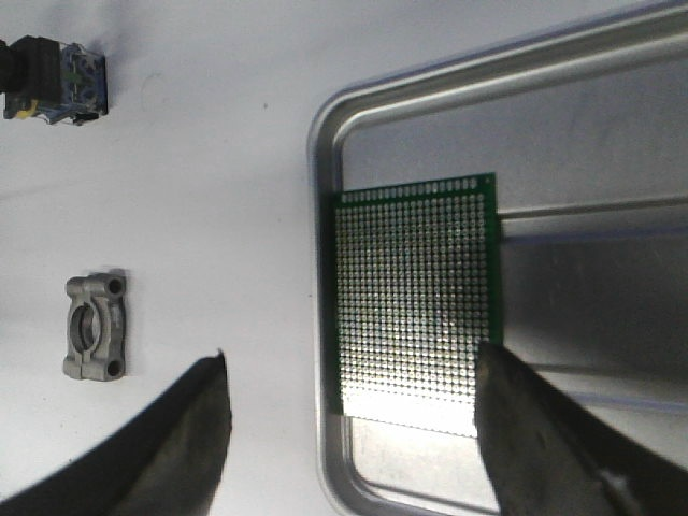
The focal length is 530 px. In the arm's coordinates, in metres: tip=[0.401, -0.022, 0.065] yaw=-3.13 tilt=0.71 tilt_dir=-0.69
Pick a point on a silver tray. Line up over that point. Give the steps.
Silver tray: pixel (574, 113)
Going straight down, the gripper lands at: (456, 357)
Offset right in the image: about 0.038 m
Offset up in the image: about 0.069 m
Image right, in the arm's axes = (cos(yaw), sin(yaw)) = (cos(-3.13), sin(-3.13)) = (-1.000, -0.012)
Image up, in the arm's axes = (-sin(yaw), cos(yaw)) = (0.012, -1.000)
Move = offset right * image right + offset up * image up = 0.038 * (-1.000, -0.012) + 0.069 * (0.012, -1.000) = (-0.037, -0.069) m
Target = tip + move = (0.401, -0.022) + (-0.037, -0.069) = (0.364, -0.091) m
Length of the move = sqrt((-0.037)^2 + (-0.069)^2) = 0.078 m
Lined up before moving (within 0.02 m)? 0.078 >= 0.02, so no
